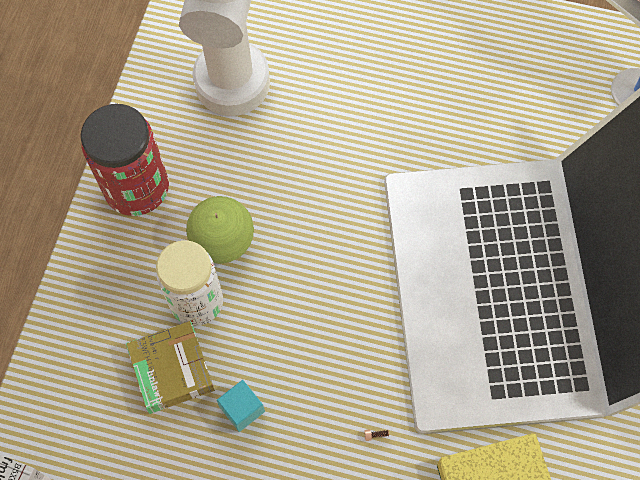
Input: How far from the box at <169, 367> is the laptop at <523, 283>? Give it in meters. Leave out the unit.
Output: 0.422
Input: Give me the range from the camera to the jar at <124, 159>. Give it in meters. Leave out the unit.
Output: 1.165
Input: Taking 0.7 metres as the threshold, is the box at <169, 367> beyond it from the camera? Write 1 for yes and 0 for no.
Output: 1
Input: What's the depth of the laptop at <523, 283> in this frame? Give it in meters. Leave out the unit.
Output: 1.243
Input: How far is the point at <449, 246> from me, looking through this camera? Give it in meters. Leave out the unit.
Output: 1.263
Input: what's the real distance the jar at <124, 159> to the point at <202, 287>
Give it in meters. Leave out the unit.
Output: 0.166
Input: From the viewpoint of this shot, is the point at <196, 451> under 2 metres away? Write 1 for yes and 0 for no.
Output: 1
